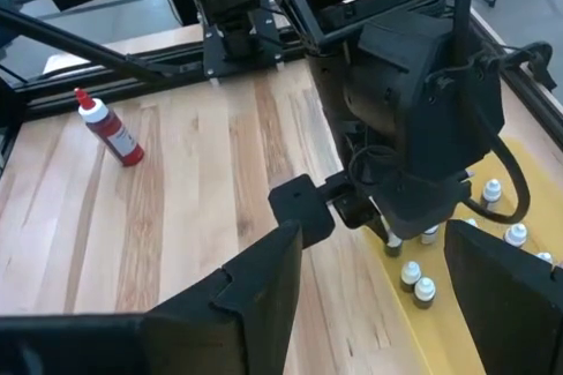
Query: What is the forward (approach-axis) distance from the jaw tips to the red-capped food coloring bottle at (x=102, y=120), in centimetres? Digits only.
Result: 33.9
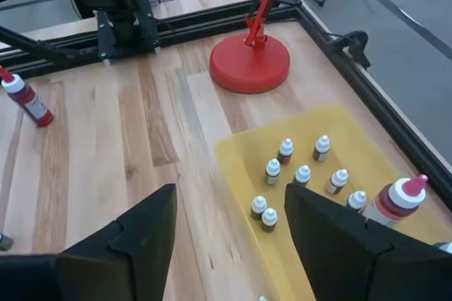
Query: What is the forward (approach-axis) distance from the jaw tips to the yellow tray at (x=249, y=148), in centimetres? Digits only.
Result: 30.9
